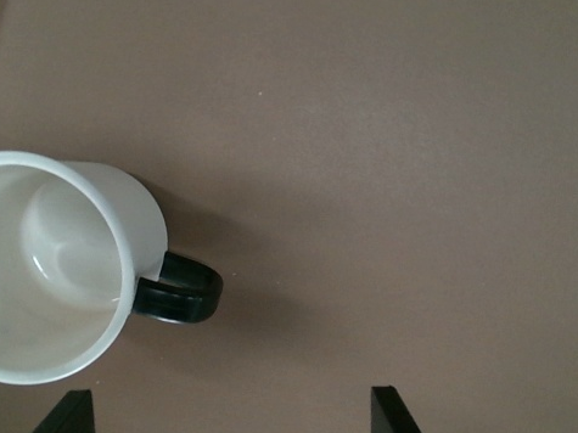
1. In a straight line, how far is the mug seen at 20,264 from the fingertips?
16.7 cm.
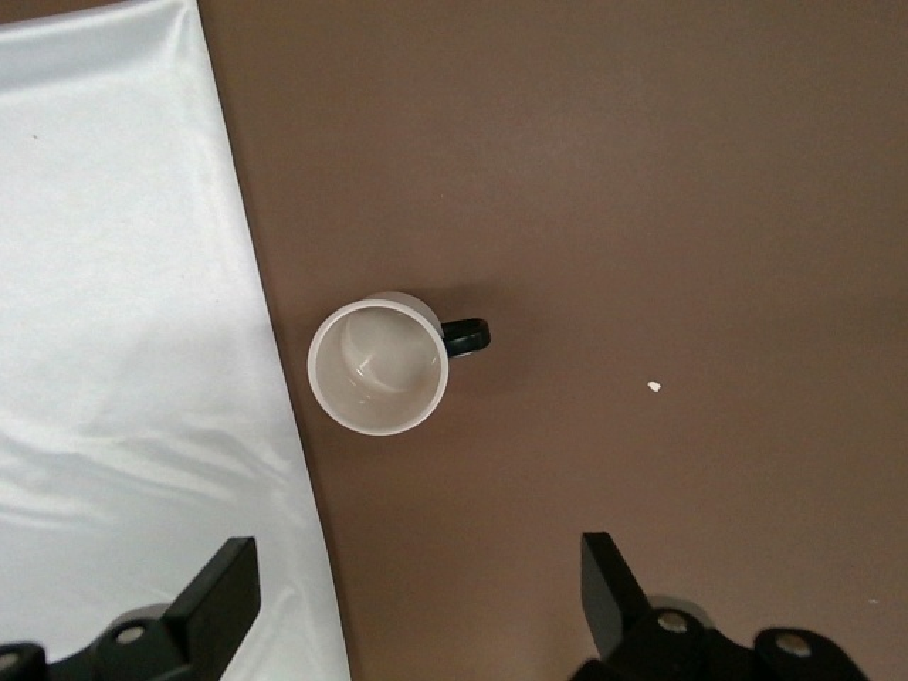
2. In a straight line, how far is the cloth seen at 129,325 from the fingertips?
39.4 cm.
